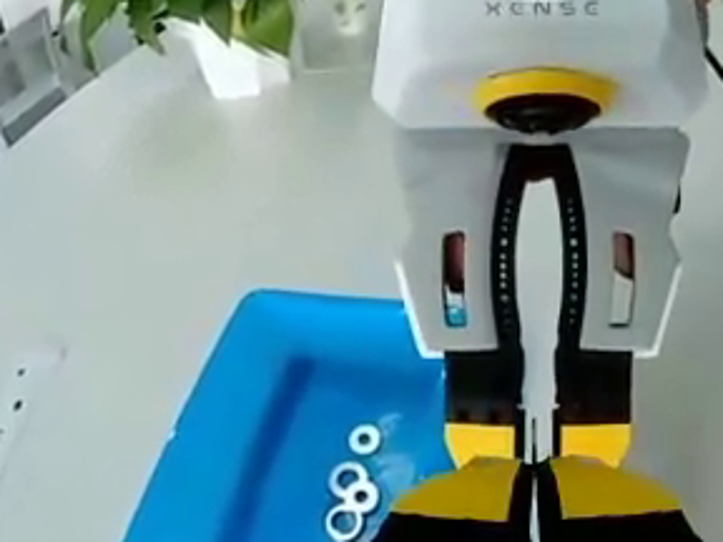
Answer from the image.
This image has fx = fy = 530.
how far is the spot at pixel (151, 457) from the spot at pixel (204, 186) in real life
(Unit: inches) 10.9 inches
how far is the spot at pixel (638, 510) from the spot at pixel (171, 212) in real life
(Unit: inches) 18.3 inches
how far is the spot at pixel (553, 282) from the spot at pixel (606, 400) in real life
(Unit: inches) 6.7 inches
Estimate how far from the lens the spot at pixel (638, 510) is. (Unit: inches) 3.0 inches
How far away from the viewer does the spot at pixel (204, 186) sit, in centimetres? 49.0 centimetres
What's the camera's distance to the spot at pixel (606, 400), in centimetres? 13.4 centimetres
